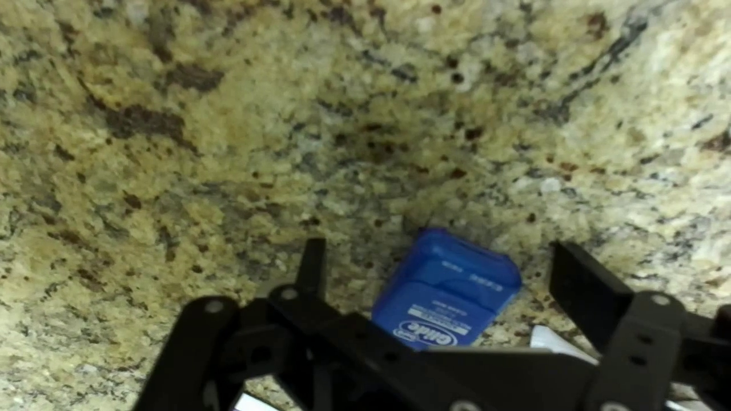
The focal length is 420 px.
What is the distance between the camera and the speckled granite sink counter located at (x=228, y=142)?
A) 14.3 cm B) 10.0 cm
A)
Please tell me whether point (x=638, y=202) or point (x=288, y=302) is farther from the camera.
A) point (x=288, y=302) B) point (x=638, y=202)
B)
From the camera's point of view, which is nearer: point (x=414, y=343) or point (x=424, y=376)?
A) point (x=414, y=343) B) point (x=424, y=376)
B)
Let me know the depth of the blue case located at (x=452, y=288).
A) 63.0 cm B) 7.1 cm C) 14.7 cm D) 30.5 cm
C)
